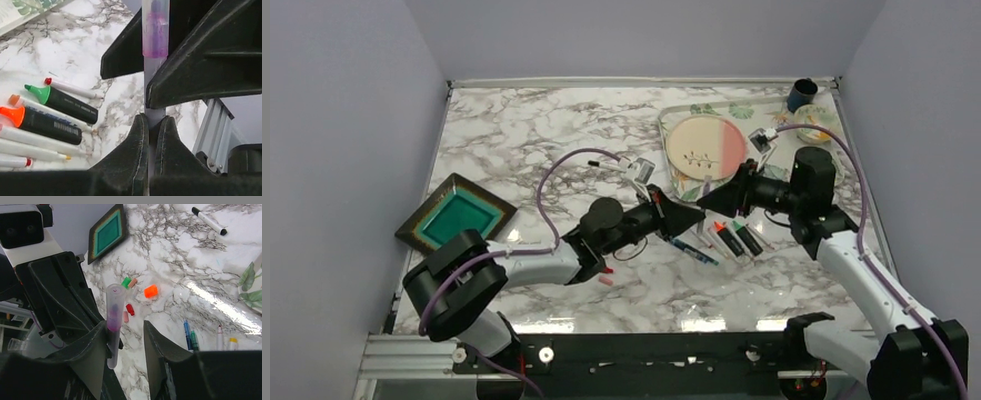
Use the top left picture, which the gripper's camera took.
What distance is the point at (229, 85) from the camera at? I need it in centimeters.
15.3 centimeters
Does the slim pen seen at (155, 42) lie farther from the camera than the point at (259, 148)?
No
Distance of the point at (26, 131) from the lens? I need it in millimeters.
315 millimeters
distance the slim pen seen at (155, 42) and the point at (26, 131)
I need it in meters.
0.233 meters
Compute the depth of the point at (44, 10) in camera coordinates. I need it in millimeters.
398 millimeters
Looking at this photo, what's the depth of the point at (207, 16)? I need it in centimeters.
12.9 centimeters
